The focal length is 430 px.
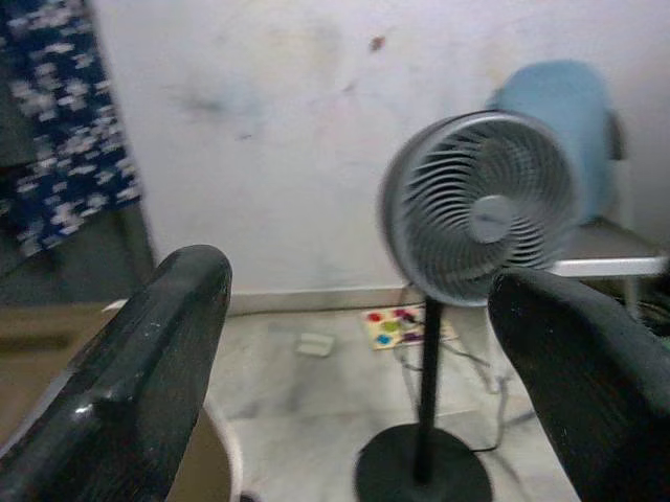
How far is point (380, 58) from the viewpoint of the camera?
1.188 m

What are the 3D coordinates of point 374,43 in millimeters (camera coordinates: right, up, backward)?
(101, 580, -1173)

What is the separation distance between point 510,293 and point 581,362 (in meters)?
0.027

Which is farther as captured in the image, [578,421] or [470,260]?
[470,260]

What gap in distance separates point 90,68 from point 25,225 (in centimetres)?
39.1

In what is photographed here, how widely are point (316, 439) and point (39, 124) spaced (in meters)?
0.899

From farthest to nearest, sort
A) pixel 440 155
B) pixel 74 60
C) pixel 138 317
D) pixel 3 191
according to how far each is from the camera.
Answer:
1. pixel 74 60
2. pixel 3 191
3. pixel 440 155
4. pixel 138 317

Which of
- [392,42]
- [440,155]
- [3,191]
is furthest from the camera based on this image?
[392,42]

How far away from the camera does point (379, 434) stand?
39.76 inches

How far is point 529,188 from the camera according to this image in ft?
1.802

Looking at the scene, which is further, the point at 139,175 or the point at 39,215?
the point at 139,175

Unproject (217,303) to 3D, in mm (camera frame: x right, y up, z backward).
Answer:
(-26, -11, -91)

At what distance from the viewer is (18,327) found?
306 millimetres

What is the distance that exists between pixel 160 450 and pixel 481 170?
0.527 meters

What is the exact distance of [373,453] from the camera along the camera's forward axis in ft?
3.165

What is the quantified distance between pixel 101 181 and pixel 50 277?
0.806ft

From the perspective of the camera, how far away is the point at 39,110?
32.45 inches

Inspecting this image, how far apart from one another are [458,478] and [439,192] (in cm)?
67.7

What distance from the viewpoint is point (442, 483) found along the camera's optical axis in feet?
2.924

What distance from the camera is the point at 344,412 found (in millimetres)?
1097

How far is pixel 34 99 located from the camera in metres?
0.811

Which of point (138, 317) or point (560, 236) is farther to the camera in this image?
point (560, 236)

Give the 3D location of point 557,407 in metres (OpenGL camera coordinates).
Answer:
(0.040, -0.028, -0.077)
